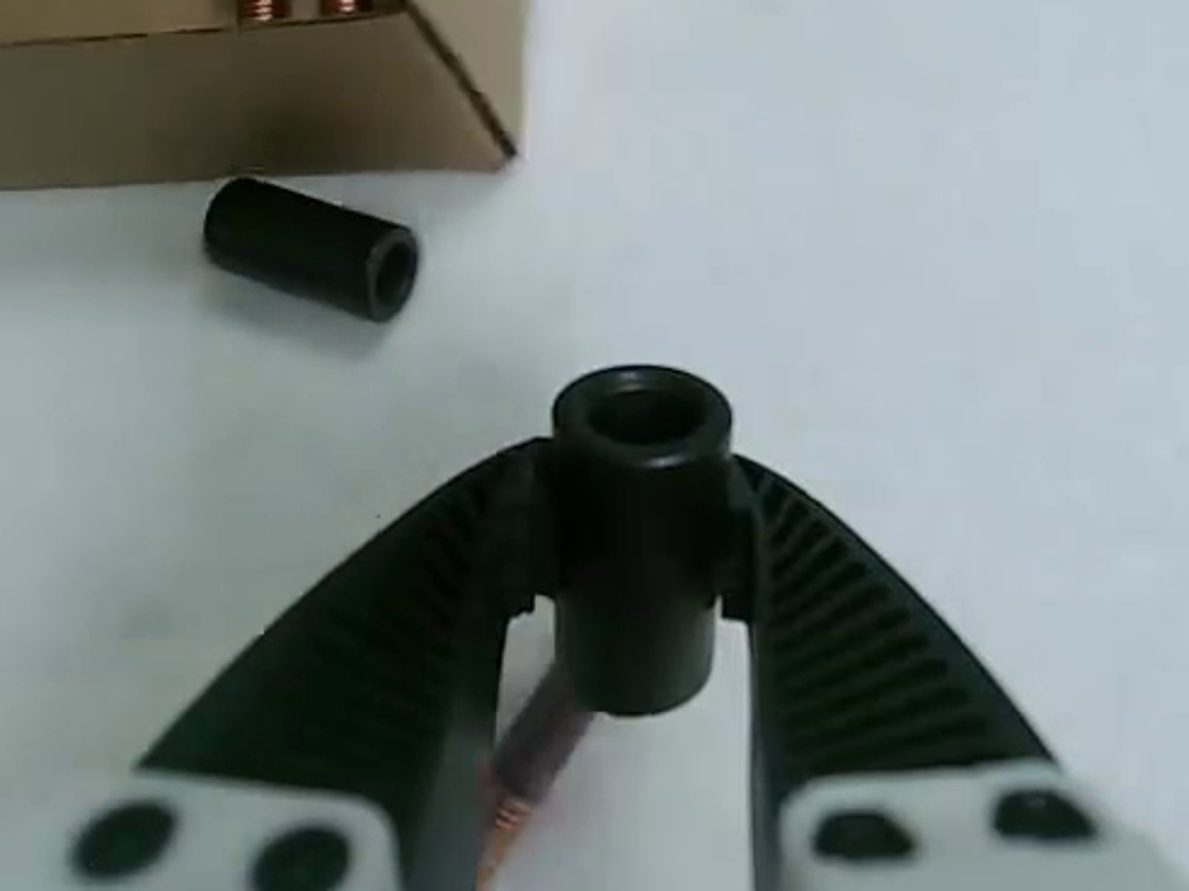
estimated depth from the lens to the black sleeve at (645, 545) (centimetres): 12.2
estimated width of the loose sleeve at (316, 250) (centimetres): 1.7
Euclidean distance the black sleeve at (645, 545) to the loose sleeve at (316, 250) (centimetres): 9.7
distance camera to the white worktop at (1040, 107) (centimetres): 18.9
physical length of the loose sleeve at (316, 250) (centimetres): 3.9
